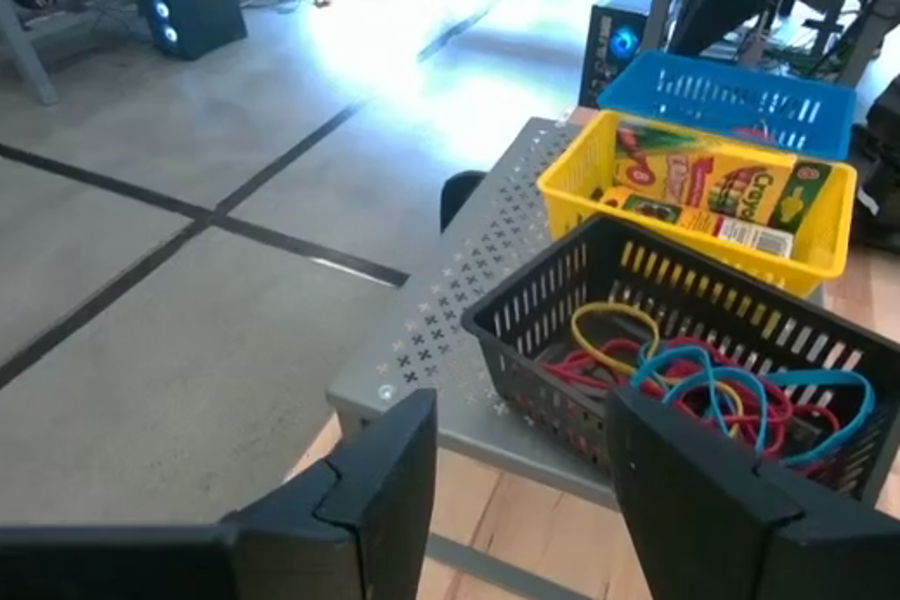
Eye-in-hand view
Along the approach direction, how far is the blue basket at x=772, y=110 past the fingertips (inches)? Digits only.
Answer:
13.8
Along the approach direction, how far is the yellow basket at x=580, y=176 past the fingertips (inches)? Digits only.
Answer:
10.0
Along the approach direction, how far is the black basket at x=614, y=264 past the fingertips (inches)? Digits only.
Answer:
7.9
need to line up on the yellow basket at x=580, y=176, how much each way
Give it in inches. Digits only. Use signs: + is left and up.
Answer:
[-2.0, 0.7]
For alignment with the black basket at x=614, y=264, what lateral step should the arm take (inches)? Digits only. Count left as positive.
Answer:
-2.5
what's the side-to-side gap from the fingers to the blue basket at x=772, y=110
Give it in inches. Digits only. Count left as positive.
Answer:
-8.3
Is it an upward or downward move in the gripper's image to point at the blue basket at x=772, y=110?
Answer:
up
